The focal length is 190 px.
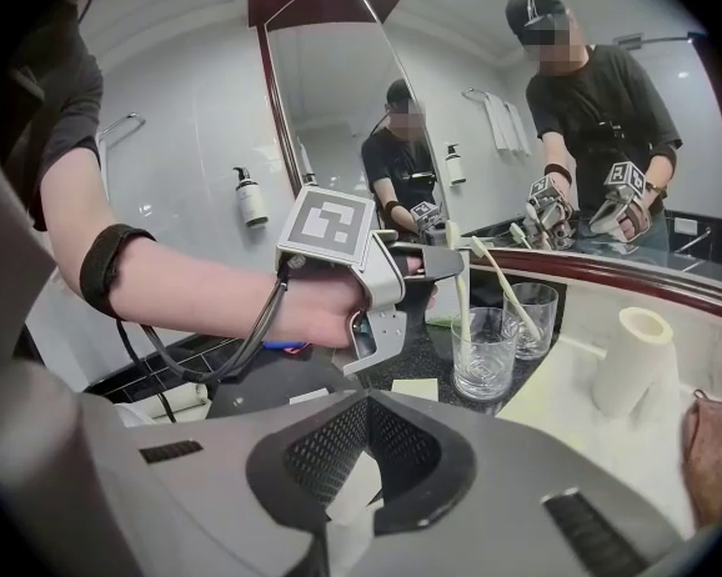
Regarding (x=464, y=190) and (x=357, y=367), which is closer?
(x=357, y=367)

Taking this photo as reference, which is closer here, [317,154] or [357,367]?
[357,367]

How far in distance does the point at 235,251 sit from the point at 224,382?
0.353 m

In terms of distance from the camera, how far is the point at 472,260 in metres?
0.342

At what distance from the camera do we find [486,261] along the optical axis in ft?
1.027

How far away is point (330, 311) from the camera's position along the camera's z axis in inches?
6.38

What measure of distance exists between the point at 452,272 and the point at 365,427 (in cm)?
16.5

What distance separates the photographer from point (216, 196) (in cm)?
43.6

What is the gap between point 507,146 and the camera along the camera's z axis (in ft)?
2.483

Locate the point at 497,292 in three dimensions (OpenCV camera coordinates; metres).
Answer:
(0.267, 0.007, 0.318)

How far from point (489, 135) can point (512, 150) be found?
20.2 cm

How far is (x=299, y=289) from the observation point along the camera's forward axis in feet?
0.506

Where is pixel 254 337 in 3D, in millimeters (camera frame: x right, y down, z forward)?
(-82, 37, 131)

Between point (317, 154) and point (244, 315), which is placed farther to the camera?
point (317, 154)

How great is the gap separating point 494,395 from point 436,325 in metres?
0.195

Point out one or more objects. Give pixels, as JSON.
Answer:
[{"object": "empty glass cup", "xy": [481, 351]}, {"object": "toothbrush", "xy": [462, 297]}]

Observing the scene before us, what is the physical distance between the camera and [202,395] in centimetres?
47.9

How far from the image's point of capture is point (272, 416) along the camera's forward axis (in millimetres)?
65
